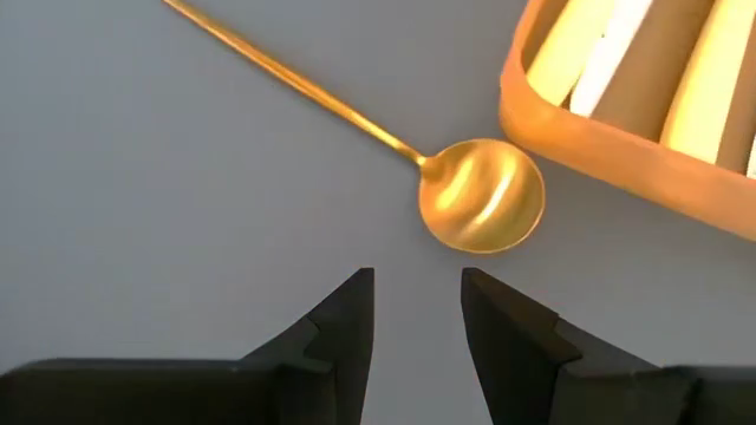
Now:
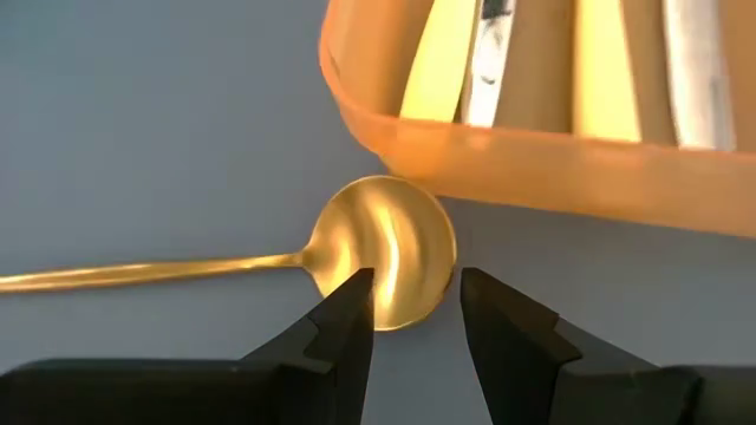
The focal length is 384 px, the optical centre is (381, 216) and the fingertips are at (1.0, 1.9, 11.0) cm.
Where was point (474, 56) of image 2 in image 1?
[595, 47]
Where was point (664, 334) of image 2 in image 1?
[671, 310]
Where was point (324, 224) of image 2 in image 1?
[454, 152]
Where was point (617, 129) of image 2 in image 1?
[697, 148]
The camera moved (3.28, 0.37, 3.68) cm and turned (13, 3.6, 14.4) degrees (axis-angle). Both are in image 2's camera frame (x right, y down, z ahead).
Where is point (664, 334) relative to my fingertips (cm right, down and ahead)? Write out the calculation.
In image 1: (671, 310)
Lens distortion: small
With the camera's turn undone = (671, 310) rotated by (-13, -3.6, -14.4) degrees = (676, 325)
Parallax in x = 676 - 664 = 12 px
Pixels from centre = 676 - 381 = 295 px
Depth = (focal length × move right - pixels from centre × move ahead) / parallax = (384 × 3.28 - 295 × 3.68) / 12 = (1259.52 - 1085.6) / 12 = 173.92 / 12 = 14.5 cm
Right of the camera ≈ 10.8 cm
Down from the camera ≈ 4.6 cm
Offset = (right, down, depth) - fingertips = (10.8, 4.6, 14.5) - (1.0, 1.9, 11.0) = (9.8, 2.7, 3.5) cm
Is that point where the fingertips would close? no
